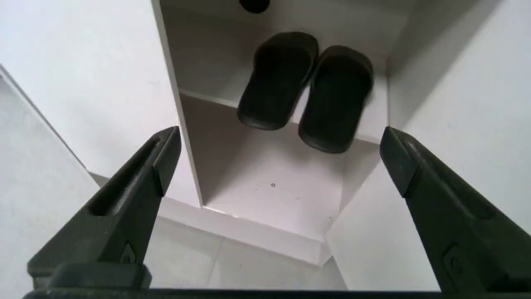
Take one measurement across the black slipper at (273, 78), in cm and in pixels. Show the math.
Real size ≈ 7.8 cm
Endpoints: (253, 71), (303, 88)
Apparent size = √((303 − 253)² + (88 − 71)²) = 53 px
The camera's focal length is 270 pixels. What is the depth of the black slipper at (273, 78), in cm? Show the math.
Depth = focal length × real size / apparent size = 270 × 7.8 / 53 = 39.7 cm
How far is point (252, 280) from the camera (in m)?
0.587
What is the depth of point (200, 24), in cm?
50.2
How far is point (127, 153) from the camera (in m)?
0.430
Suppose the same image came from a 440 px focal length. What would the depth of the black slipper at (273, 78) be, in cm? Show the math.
Depth = focal length × real size / apparent size = 440 × 7.8 / 53 = 64.8 cm
